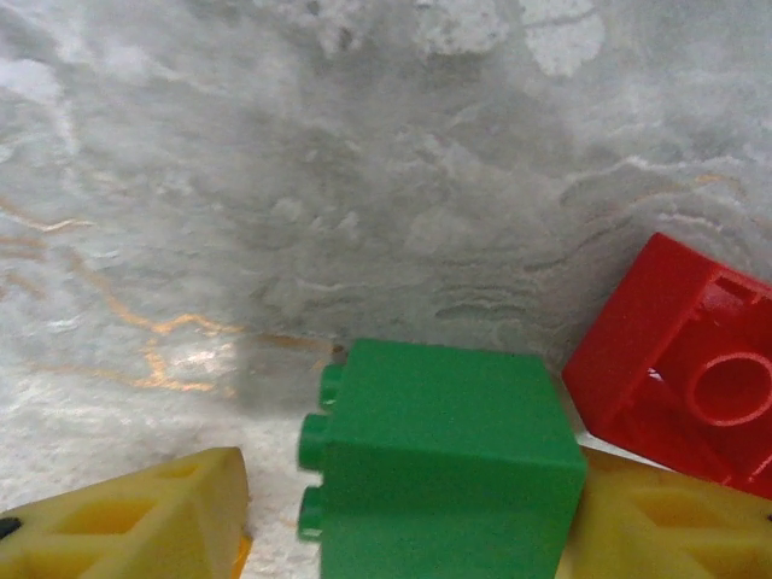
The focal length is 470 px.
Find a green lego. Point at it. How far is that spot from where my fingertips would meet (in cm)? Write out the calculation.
Where the fingertips would meet: pixel (392, 468), depth: about 9.3 cm
Green lego: pixel (446, 455), depth: about 6.9 cm
Forward = object depth - fingertip depth = 6.9 - 9.3 = -2.4 cm
Right of the fingertips: about 0.8 cm
Down from the fingertips: about -1.1 cm
Distance = sqrt(forward^2 + right^2 + down^2) = sqrt((-2.4)^2 + 0.8^2 + (-1.1)^2) = 2.8 cm
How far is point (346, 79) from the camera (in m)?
0.079
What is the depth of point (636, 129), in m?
0.078
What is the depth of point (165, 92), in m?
0.082
